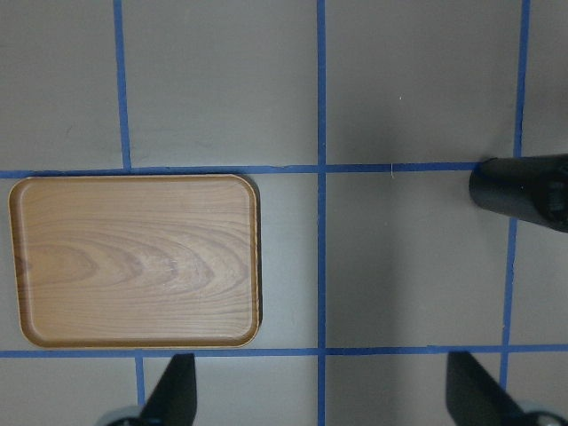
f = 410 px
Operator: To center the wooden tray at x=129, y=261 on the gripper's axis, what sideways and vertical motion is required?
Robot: left by 0.214 metres, then down by 0.041 metres
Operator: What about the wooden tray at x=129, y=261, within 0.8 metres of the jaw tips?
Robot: yes
